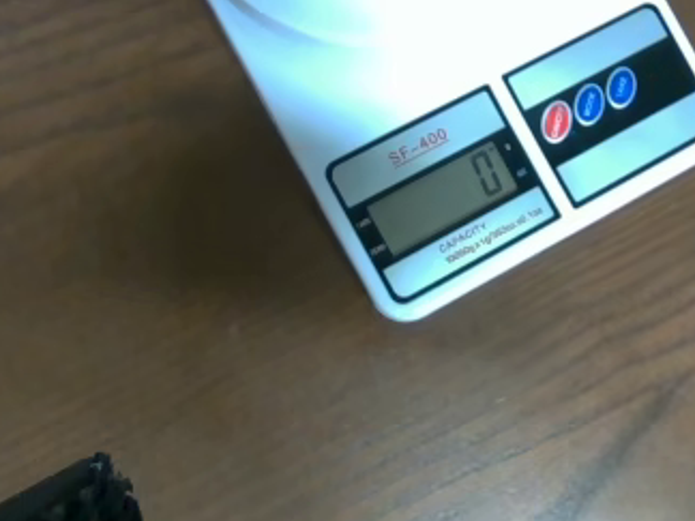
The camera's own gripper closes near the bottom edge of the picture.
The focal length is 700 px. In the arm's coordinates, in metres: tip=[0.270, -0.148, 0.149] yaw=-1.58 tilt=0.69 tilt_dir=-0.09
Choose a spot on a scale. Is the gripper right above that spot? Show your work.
Scale: at (481, 80)
Going straight down, the gripper lands at: (401, 456)
Gap right in the picture ≈ 0.025 m
Gap up in the picture ≈ 0.133 m
Picture right, in the arm's axes = (cos(yaw), sin(yaw)) = (cos(-1.58), sin(-1.58)) = (-0.009, -1.000)
Picture up, in the arm's axes = (-sin(yaw), cos(yaw)) = (1.000, -0.009)
Move = gap right × picture right + gap up × picture up = 0.025 × (-0.009, -1.000) + 0.133 × (1.000, -0.009) = (0.133, -0.026) m
Goal = tip + move = (0.270, -0.148) + (0.133, -0.026) = (0.403, -0.174) m
Distance to move = √(0.133² + (-0.026)²) = 0.136 m
Lined up (within 0.02 m)? 0.136 ≥ 0.02, so no
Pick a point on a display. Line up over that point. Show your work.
Display: at (470, 183)
Going straight down, the gripper lands at: (401, 456)
Gap right in the picture ≈ 0.022 m
Gap up in the picture ≈ 0.095 m
Picture right, in the arm's axes = (cos(yaw), sin(yaw)) = (cos(-1.58), sin(-1.58)) = (-0.009, -1.000)
Picture up, in the arm's axes = (-sin(yaw), cos(yaw)) = (1.000, -0.009)
Move = gap right × picture right + gap up × picture up = 0.022 × (-0.009, -1.000) + 0.095 × (1.000, -0.009) = (0.095, -0.023) m
Goal = tip + move = (0.270, -0.148) + (0.095, -0.023) = (0.365, -0.171) m
Distance to move = √(0.095² + (-0.023)²) = 0.098 m
Lined up already (within 0.02 m)? 0.098 ≥ 0.02, so no
